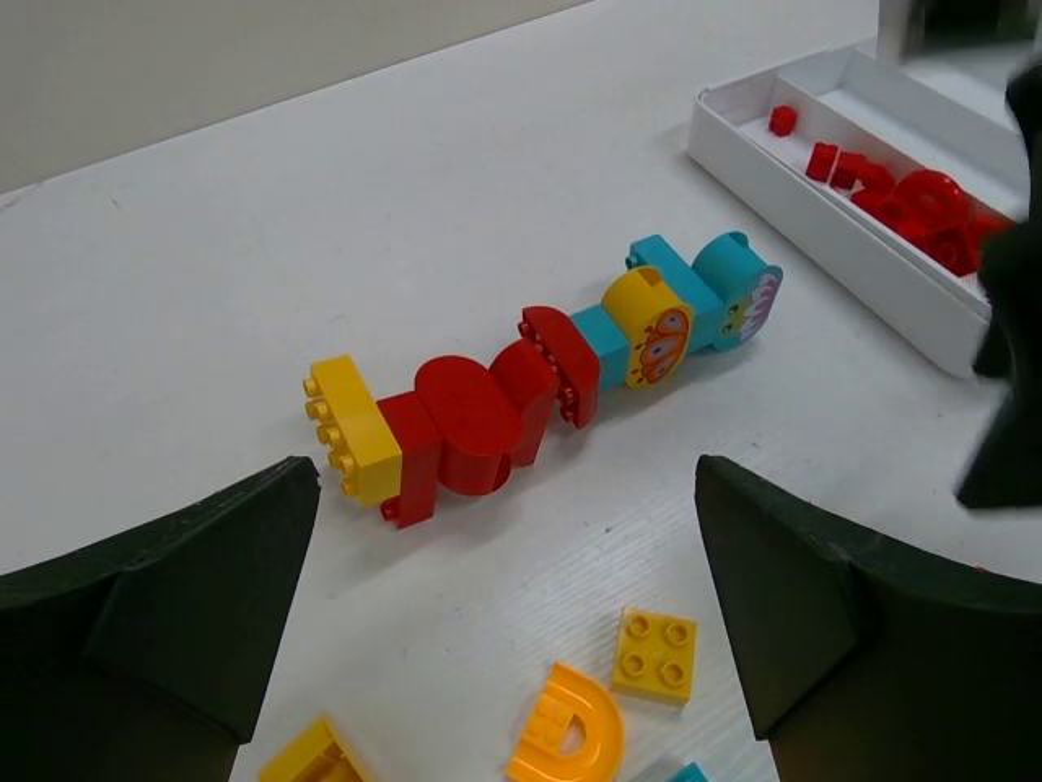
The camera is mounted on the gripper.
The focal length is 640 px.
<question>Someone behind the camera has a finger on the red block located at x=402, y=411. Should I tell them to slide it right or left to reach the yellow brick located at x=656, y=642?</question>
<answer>Right</answer>
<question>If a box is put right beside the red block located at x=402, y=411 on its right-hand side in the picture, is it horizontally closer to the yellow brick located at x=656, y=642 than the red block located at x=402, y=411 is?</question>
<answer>Yes</answer>
